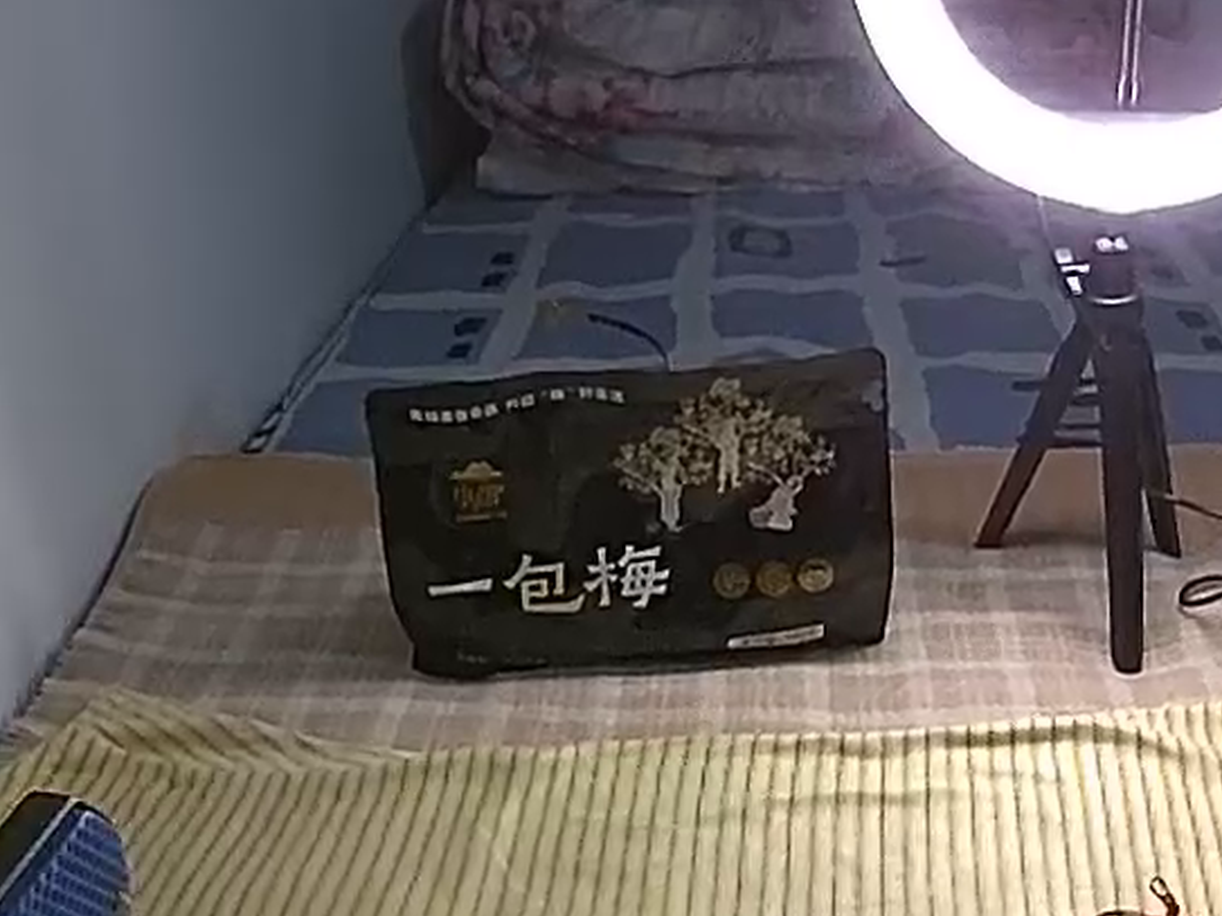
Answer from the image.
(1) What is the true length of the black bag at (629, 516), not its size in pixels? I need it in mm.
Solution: Approx. 241 mm
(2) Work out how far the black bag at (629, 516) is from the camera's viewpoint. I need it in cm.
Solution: Approx. 64.3 cm
